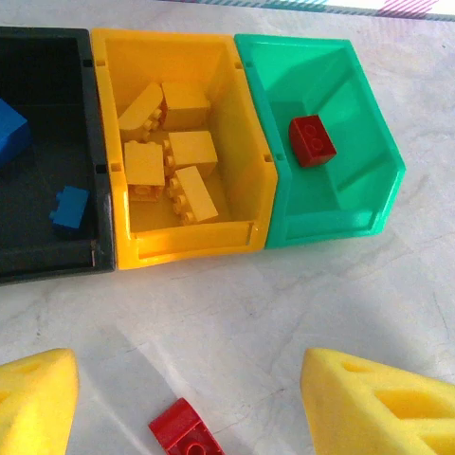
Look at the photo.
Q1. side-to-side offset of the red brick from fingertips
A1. Left: 0.1 cm.

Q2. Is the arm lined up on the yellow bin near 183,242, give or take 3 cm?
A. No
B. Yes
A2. A

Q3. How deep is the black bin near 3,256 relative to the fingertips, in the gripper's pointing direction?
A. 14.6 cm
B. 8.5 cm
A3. A

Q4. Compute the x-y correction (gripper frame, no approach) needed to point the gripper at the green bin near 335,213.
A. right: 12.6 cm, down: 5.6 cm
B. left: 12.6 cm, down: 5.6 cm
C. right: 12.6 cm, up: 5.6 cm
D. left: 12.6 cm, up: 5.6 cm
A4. A

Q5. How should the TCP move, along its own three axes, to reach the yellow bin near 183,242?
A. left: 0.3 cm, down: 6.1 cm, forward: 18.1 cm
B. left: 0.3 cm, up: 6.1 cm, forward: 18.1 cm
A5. A

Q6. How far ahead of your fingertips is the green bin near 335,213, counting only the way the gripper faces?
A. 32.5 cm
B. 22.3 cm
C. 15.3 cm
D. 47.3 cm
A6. B

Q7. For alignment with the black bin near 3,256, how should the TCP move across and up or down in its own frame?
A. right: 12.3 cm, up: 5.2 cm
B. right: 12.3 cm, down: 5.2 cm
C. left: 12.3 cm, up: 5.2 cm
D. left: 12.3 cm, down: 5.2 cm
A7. D

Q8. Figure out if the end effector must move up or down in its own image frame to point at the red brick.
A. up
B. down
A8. B

